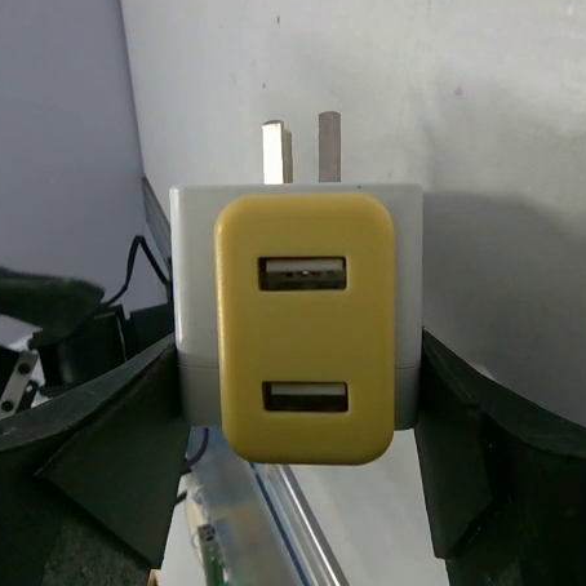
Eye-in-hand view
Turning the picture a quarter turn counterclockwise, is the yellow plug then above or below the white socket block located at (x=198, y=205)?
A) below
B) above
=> B
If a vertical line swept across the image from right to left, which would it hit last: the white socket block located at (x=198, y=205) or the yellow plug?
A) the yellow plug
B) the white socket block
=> B
